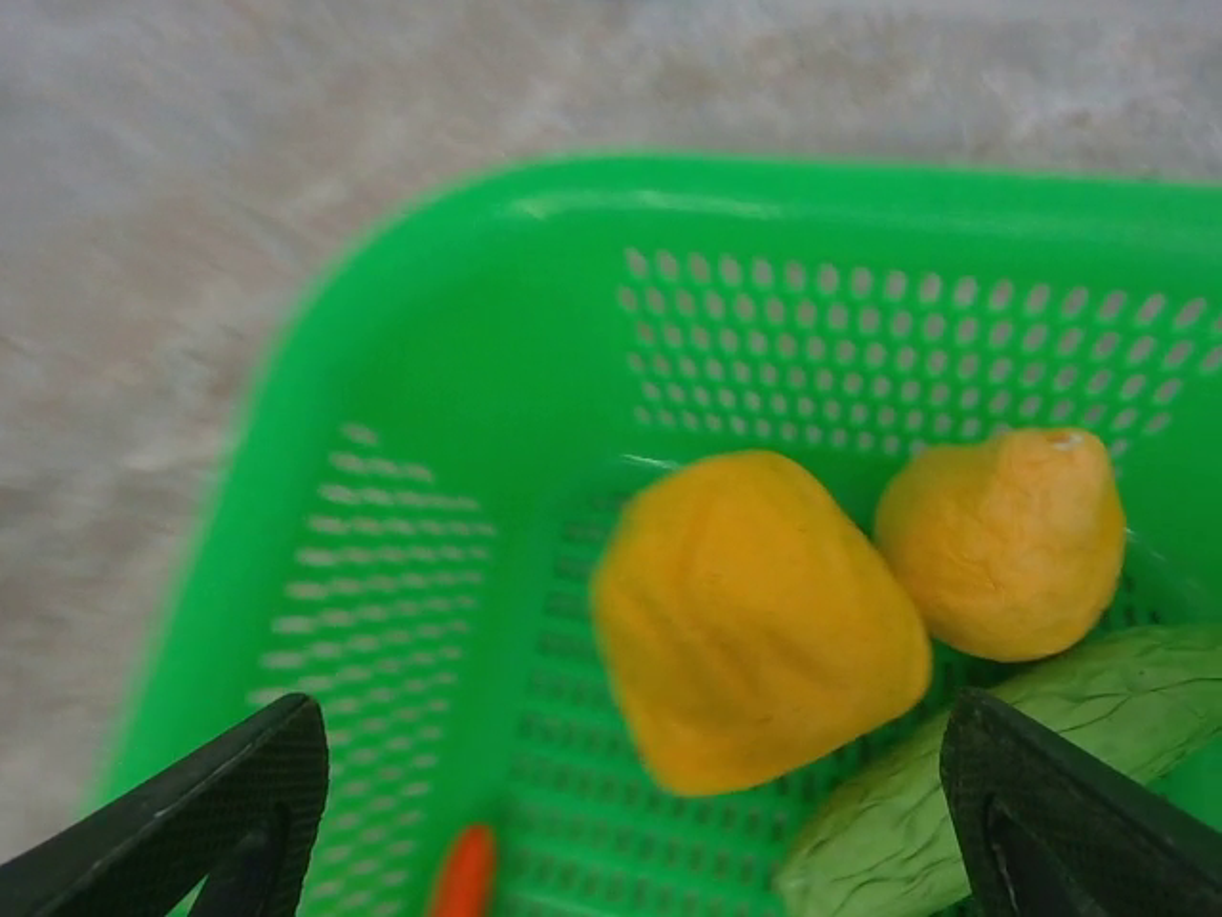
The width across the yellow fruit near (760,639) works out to 6.4 cm.
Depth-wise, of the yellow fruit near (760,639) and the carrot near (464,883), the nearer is the yellow fruit.
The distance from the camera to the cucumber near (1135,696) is 16.5 cm.
